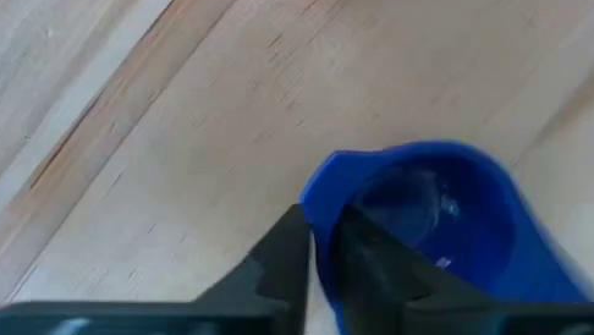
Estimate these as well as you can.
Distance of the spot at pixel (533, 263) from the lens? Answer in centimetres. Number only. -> 11.2
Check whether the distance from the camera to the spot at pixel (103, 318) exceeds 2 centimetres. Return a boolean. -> true
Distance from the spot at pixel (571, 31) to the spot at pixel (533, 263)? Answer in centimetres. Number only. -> 6.8
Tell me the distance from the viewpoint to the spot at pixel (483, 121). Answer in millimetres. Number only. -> 118
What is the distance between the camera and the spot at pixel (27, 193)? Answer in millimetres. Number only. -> 103
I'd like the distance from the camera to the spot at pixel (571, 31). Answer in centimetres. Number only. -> 11.5
